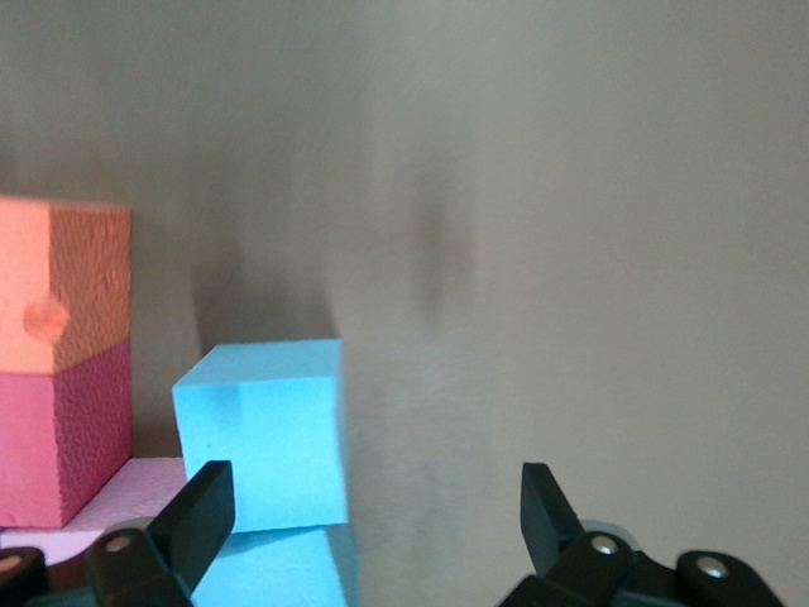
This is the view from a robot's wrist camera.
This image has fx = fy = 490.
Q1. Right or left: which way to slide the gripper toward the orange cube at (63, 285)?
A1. Left!

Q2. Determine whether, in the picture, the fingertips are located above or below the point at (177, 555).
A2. The fingertips appear above the point at (177, 555) in the picture.

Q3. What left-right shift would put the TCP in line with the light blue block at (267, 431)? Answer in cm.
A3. I'd say 3.6 cm to the left.

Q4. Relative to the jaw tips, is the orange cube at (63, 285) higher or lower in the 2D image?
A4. In the 2D image, the orange cube at (63, 285) appears higher than the jaw tips.

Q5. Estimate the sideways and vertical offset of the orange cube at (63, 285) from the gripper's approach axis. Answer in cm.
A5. The gripper should go 11.3 cm to the left and 7.0 cm up.

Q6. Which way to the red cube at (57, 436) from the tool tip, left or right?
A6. From what I can see, left.

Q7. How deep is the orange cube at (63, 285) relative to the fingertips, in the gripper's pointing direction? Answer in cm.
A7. Something like 1.5 cm.

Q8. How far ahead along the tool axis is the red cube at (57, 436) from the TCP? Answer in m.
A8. It's 0.011 m.

